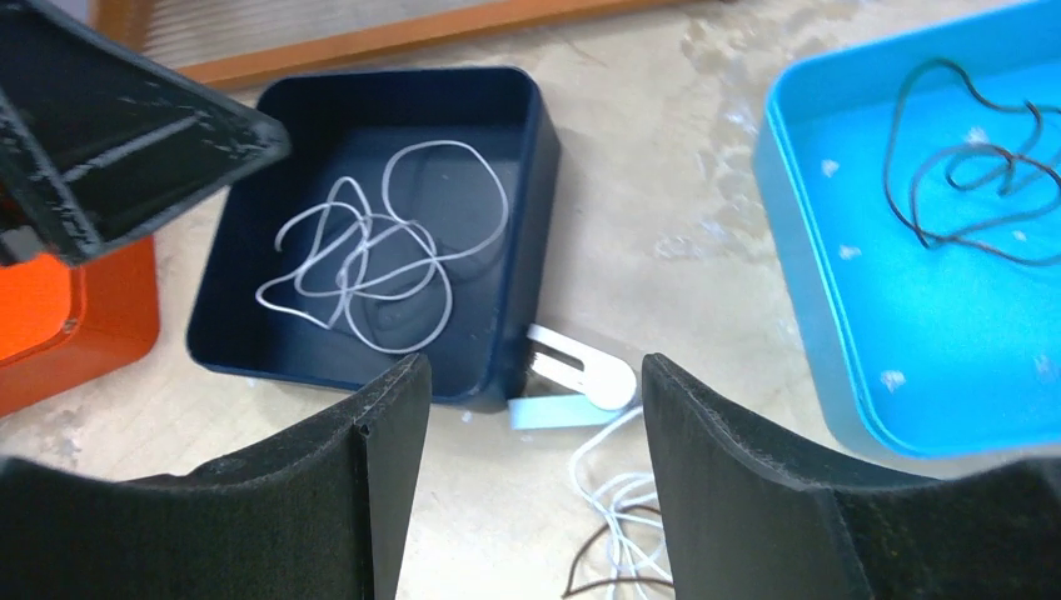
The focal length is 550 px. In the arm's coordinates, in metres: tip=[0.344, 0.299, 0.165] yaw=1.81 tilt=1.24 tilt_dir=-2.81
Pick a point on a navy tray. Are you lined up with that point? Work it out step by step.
Navy tray: at (355, 115)
Going straight down, the gripper lands at: (602, 421)
Gap right in the image ≈ -0.159 m
Gap up in the image ≈ 0.208 m
Image right, in the arm's axes = (cos(yaw), sin(yaw)) = (cos(1.81), sin(1.81)) = (-0.237, 0.972)
Image up, in the arm's axes = (-sin(yaw), cos(yaw)) = (-0.972, -0.237)
Move = gap right × image right + gap up × image up = -0.159 × (-0.237, 0.972) + 0.208 × (-0.972, -0.237) = (-0.164, -0.204) m
New position = tip + move = (0.344, 0.299) + (-0.164, -0.204) = (0.180, 0.095) m
Distance to move = √((-0.164)² + (-0.204)²) = 0.262 m
Lined up (within 0.02 m)? 0.262 ≥ 0.02, so no
